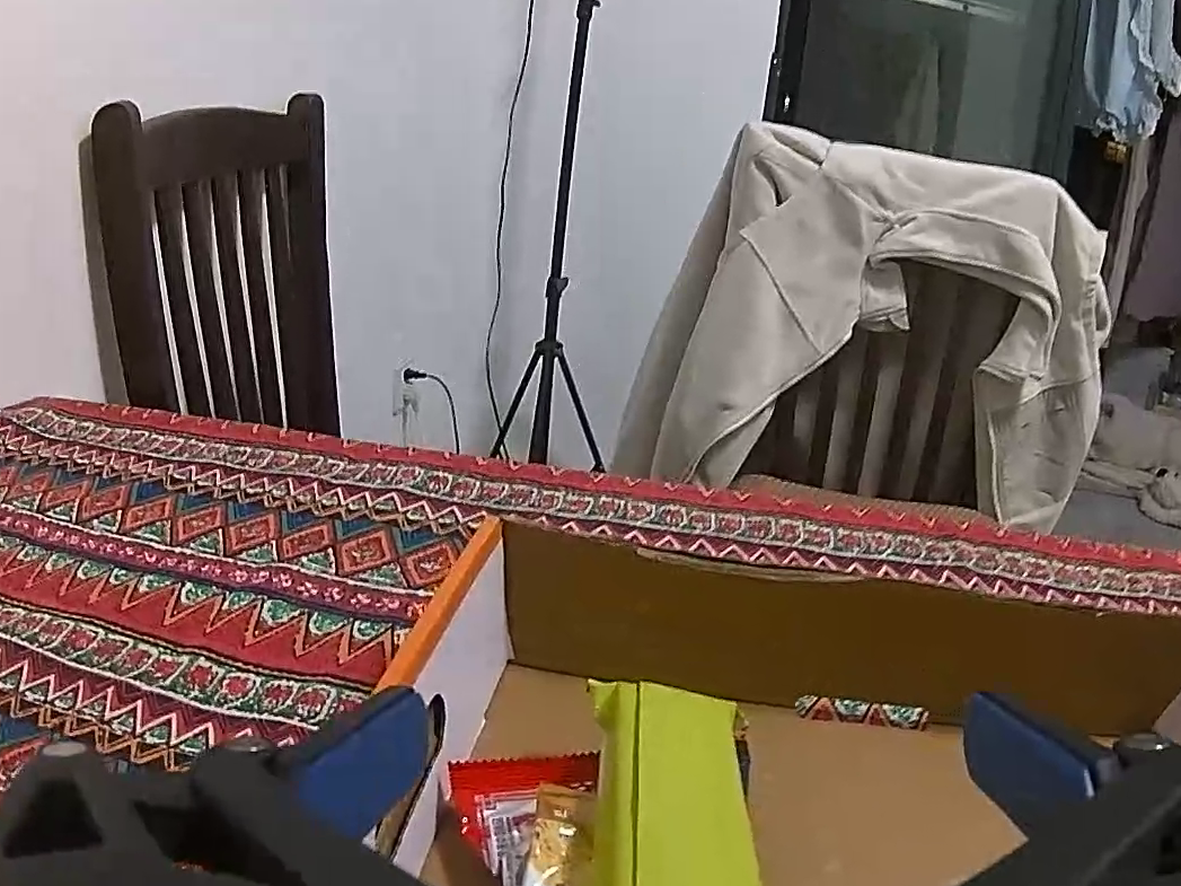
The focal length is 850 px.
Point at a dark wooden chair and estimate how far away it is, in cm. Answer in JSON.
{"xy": [221, 265], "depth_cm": 75.4}
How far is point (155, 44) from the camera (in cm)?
58.1
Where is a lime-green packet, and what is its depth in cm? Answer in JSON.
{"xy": [672, 818], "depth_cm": 19.4}
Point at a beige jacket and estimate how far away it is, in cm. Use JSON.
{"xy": [864, 310], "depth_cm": 100.9}
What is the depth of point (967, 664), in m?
0.336
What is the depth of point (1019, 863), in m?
0.070
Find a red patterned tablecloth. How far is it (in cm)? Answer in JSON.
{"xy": [86, 559], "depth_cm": 35.5}
